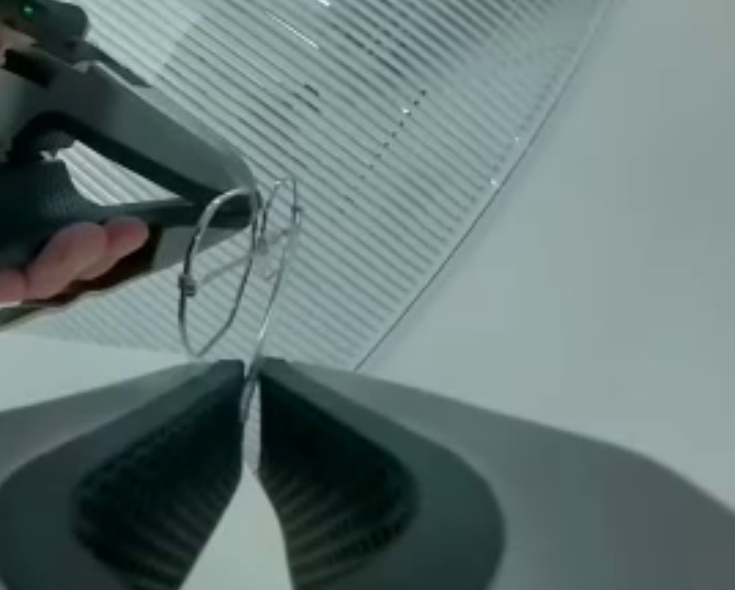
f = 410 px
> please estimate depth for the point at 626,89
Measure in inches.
About 25.4 inches from the camera.
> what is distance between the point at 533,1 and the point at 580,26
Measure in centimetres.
It comes to 10.4 centimetres.
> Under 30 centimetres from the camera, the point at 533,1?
no
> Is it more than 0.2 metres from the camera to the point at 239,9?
yes
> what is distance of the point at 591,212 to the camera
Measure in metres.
Its depth is about 0.698 metres.
